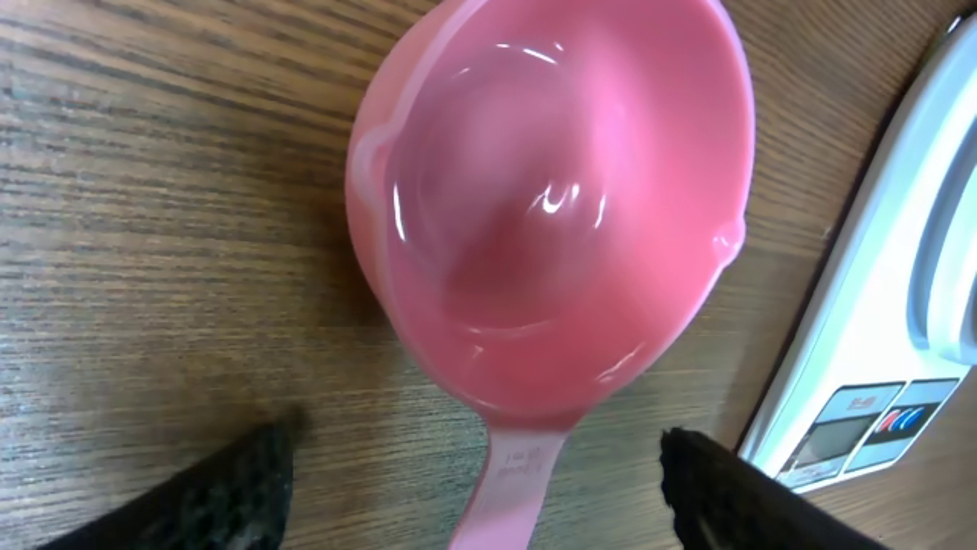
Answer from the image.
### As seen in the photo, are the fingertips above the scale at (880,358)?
no

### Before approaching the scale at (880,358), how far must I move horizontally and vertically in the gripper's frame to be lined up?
right by 14.8 cm; down by 3.7 cm

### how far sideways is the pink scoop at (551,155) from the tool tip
right by 1.4 cm

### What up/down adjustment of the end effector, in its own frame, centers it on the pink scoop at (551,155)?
up by 4.9 cm

